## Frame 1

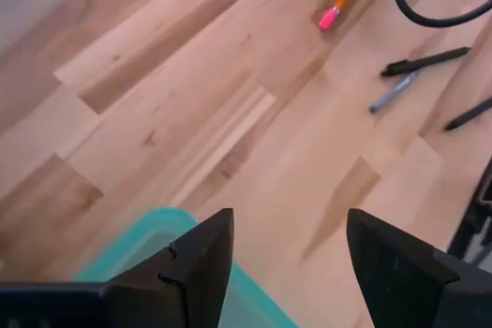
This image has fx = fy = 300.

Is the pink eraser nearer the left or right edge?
Right
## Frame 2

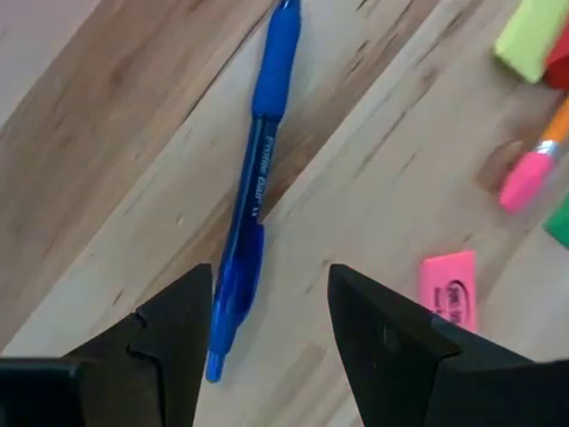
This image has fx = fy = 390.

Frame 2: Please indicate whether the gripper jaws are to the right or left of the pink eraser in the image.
Left
